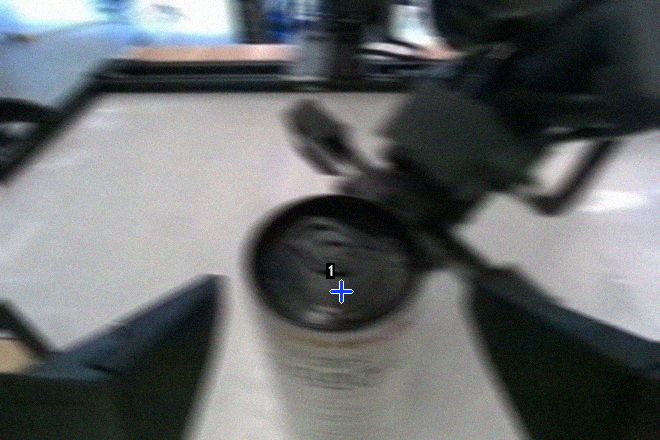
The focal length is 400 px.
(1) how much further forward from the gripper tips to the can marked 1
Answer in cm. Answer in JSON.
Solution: {"value_cm": 0.5}
